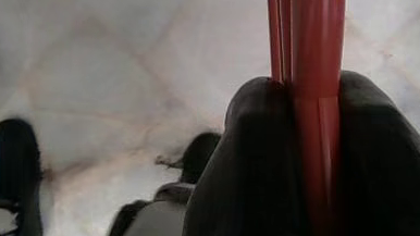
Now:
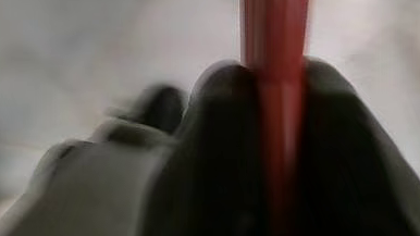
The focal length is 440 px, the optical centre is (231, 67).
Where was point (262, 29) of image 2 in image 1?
on the gripper
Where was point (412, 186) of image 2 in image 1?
on the gripper
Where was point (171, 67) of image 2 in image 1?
[236, 32]
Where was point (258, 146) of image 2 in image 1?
on the gripper
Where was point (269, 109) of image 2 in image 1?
on the gripper
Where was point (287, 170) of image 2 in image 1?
on the gripper
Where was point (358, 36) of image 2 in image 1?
out of view
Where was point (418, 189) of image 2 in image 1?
on the gripper
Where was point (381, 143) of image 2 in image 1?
on the gripper
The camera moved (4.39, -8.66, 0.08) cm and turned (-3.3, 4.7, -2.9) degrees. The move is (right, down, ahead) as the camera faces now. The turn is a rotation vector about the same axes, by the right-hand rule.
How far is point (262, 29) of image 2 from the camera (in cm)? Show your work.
In image 1: it moves with the camera, so can't triangulate
Estimated depth ≈ 7.3 cm
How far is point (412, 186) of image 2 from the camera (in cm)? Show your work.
In image 1: it moves with the camera, so can't triangulate
Estimated depth ≈ 6.3 cm
